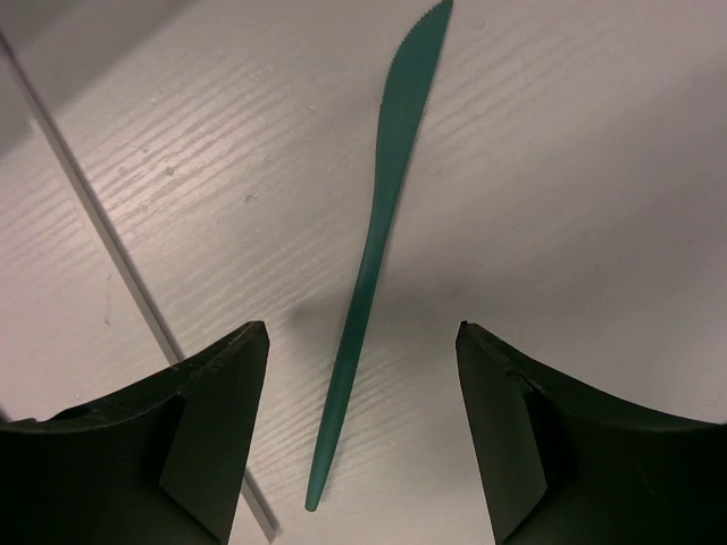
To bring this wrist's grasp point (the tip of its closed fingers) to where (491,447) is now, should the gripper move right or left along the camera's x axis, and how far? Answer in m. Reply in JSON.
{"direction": "right", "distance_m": 0.032}

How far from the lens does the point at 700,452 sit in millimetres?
44

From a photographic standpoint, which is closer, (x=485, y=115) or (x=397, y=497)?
(x=485, y=115)

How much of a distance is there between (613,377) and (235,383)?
0.433 ft

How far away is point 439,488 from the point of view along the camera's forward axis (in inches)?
6.88

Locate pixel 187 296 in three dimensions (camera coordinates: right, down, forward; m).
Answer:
(-0.063, 0.010, 0.164)

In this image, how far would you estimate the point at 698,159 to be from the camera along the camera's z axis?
0.143m

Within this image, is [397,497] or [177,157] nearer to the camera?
[177,157]

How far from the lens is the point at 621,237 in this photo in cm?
14.9

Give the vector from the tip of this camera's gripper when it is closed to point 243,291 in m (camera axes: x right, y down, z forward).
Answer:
(-0.042, -0.013, 0.013)

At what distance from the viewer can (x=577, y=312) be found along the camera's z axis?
15.6 cm

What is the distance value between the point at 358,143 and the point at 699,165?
11.1 centimetres

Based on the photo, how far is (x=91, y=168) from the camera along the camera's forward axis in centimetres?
15.7

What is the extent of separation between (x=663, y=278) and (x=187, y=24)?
0.592 feet

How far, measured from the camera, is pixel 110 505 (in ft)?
0.204

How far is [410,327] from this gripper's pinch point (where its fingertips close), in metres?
0.022

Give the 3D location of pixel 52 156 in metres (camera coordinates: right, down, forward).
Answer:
(-0.108, -0.040, 0.155)

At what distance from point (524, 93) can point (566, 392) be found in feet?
0.325

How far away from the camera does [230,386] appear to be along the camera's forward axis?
0.111 metres

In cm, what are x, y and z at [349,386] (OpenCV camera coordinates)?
(-0.4, 4.3, 16.7)

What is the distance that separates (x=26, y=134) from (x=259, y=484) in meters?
0.157

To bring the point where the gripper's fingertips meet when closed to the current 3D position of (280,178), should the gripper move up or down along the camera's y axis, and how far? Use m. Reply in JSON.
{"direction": "up", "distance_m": 0.052}

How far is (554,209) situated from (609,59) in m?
0.048

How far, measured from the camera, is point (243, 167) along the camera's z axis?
0.153 m
